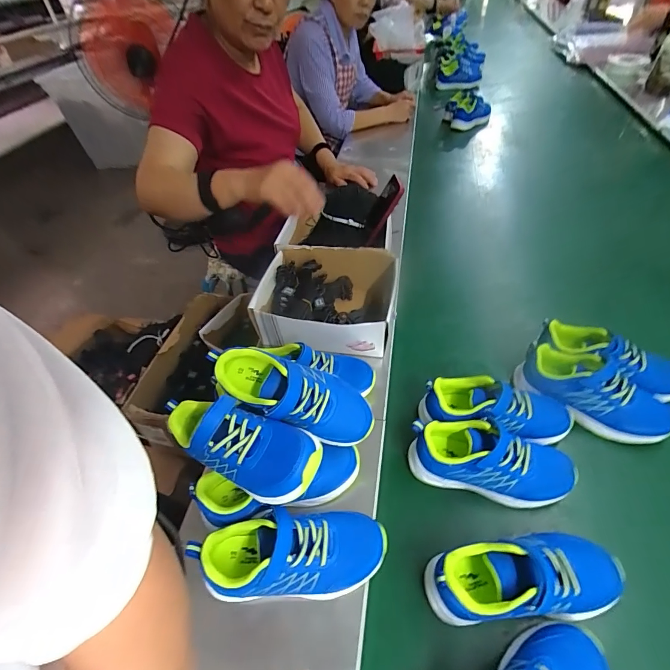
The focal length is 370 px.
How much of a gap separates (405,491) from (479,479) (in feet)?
0.344

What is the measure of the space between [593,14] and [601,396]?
7.358 ft

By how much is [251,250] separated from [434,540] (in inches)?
33.11

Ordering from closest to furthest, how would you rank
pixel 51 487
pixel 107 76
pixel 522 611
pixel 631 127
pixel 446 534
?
pixel 51 487, pixel 522 611, pixel 446 534, pixel 631 127, pixel 107 76

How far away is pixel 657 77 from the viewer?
1341mm

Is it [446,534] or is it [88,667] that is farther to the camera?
[446,534]

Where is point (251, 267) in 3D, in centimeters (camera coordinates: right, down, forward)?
(-25.3, -20.4, 111.1)

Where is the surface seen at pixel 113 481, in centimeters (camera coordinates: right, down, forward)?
(-11.6, 7.7, 19.2)

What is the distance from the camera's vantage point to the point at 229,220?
96.4 centimetres

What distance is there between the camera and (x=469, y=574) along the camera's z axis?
41.6cm

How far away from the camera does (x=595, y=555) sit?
0.402 m

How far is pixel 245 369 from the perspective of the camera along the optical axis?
477mm

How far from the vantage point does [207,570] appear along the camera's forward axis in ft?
1.239

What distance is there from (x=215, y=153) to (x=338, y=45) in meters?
0.754

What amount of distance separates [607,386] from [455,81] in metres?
1.500

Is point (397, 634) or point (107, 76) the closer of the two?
point (397, 634)

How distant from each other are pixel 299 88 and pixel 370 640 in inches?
58.79

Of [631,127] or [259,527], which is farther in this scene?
[631,127]

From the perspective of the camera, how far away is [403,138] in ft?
4.118

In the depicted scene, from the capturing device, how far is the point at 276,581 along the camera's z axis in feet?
1.241

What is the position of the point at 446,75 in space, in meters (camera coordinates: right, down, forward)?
(0.468, -1.088, 1.541)

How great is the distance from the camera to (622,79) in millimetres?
1491

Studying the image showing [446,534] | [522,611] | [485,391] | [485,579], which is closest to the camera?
[522,611]
